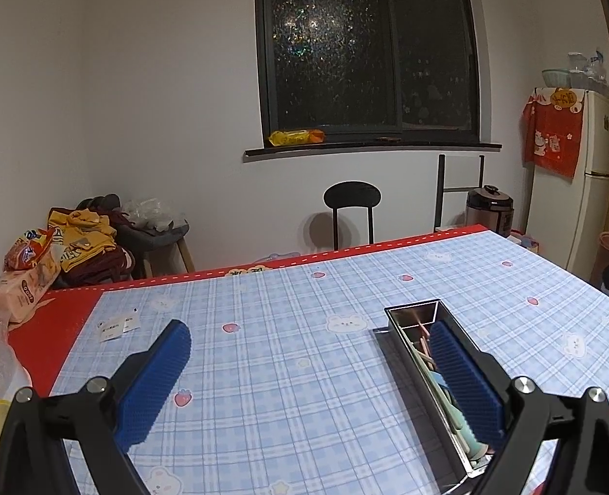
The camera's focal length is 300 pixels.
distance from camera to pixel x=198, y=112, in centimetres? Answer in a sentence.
In this image, the depth of pixel x=198, y=112 is roughly 116.2 centimetres.
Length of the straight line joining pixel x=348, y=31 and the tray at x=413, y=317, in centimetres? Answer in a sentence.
Pixel x=348, y=31 and the tray at x=413, y=317 sit about 148.3 centimetres from each other.
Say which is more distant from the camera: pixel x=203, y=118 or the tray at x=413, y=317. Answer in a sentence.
Checking pixel x=203, y=118 against the tray at x=413, y=317, the farther from the camera turns out to be pixel x=203, y=118.
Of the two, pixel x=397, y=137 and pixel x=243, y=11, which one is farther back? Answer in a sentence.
Seen from the camera, of pixel x=397, y=137 and pixel x=243, y=11 the further one is pixel x=397, y=137.
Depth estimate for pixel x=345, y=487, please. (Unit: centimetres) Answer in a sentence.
The depth of pixel x=345, y=487 is 22.4 centimetres.
